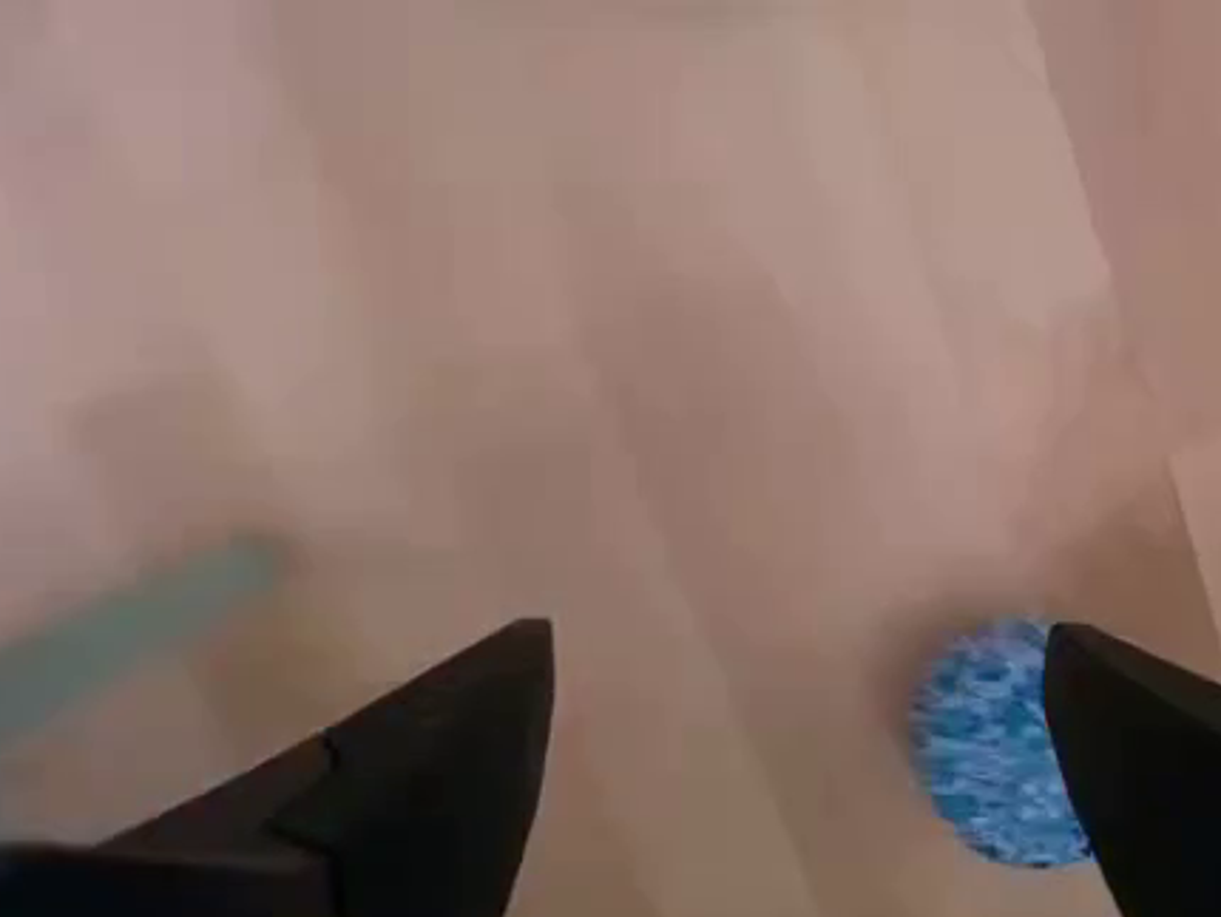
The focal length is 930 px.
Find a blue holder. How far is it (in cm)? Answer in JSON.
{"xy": [998, 745], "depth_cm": 23.3}
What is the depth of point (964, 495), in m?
0.259
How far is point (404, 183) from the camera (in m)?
0.239
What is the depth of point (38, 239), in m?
0.239
